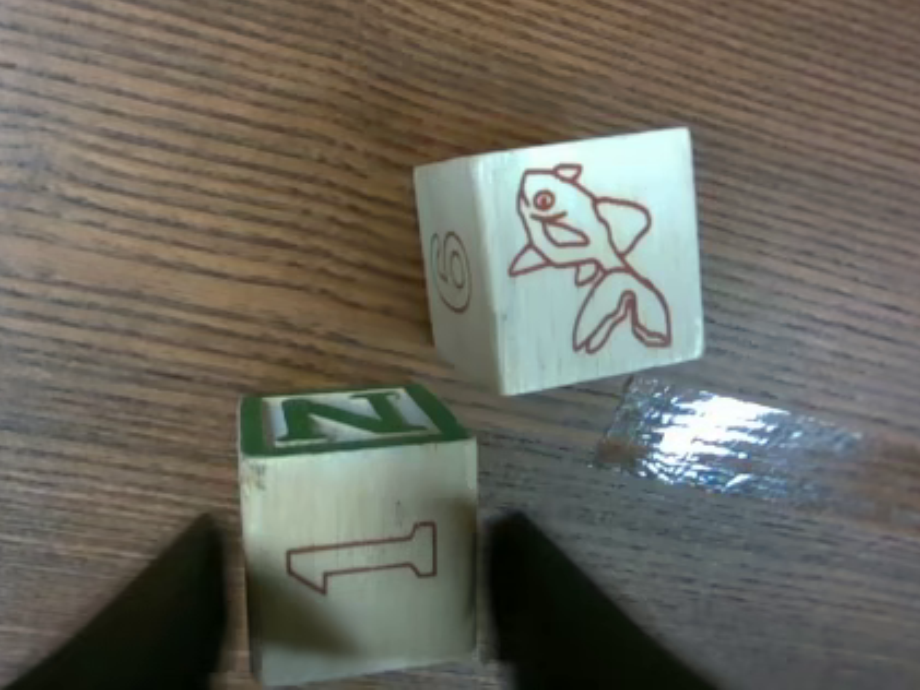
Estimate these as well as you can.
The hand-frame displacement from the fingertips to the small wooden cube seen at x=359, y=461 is 0.0 inches to the left, 0.7 inches up and 0.1 inches back.
